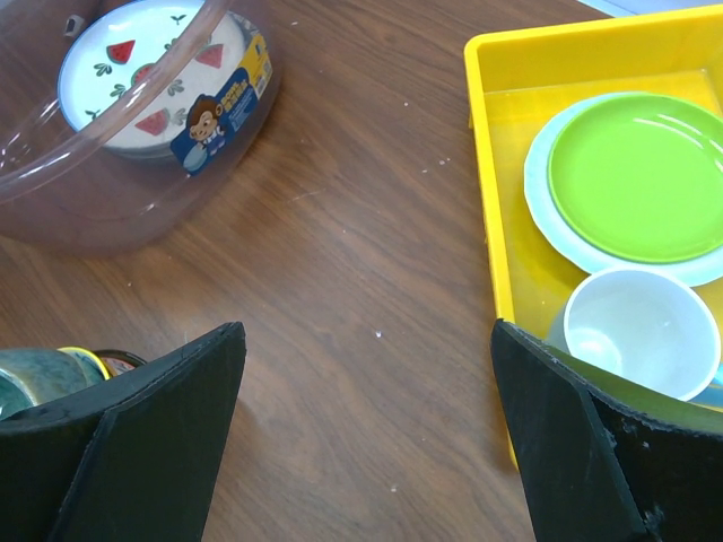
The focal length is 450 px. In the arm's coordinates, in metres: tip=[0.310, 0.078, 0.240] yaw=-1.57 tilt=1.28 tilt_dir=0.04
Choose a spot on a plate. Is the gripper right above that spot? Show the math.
Plate: at (636, 168)
Going straight down, the gripper lands at: (407, 408)
Error right in the picture ≈ 0.195 m
Error up in the picture ≈ 0.181 m
Picture right, in the arm's axes = (cos(yaw), sin(yaw)) = (cos(-1.57), sin(-1.57)) = (0.001, -1.000)
Picture up, in the arm's axes = (-sin(yaw), cos(yaw)) = (1.000, 0.001)
Move = error right × picture right + error up × picture up = 0.195 × (0.001, -1.000) + 0.181 × (1.000, 0.001) = (0.181, -0.195) m
Target = tip + move = (0.310, 0.078) + (0.181, -0.195) = (0.491, -0.117) m
Length of the move = √(0.181² + (-0.195)²) = 0.266 m
Lined up (within 0.02 m)? 0.266 ≥ 0.02, so no
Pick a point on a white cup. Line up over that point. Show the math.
White cup: at (634, 322)
Going straight down, the gripper lands at: (407, 408)
Error right in the picture ≈ 0.162 m
Error up in the picture ≈ 0.049 m
Picture right, in the arm's axes = (cos(yaw), sin(yaw)) = (cos(-1.57), sin(-1.57)) = (0.001, -1.000)
Picture up, in the arm's axes = (-sin(yaw), cos(yaw)) = (1.000, 0.001)
Move = error right × picture right + error up × picture up = 0.162 × (0.001, -1.000) + 0.049 × (1.000, 0.001) = (0.049, -0.162) m
Target = tip + move = (0.310, 0.078) + (0.049, -0.162) = (0.359, -0.084) m
Length of the move = √(0.049² + (-0.162)²) = 0.169 m
Already lined up (within 0.02 m)? 0.169 ≥ 0.02, so no
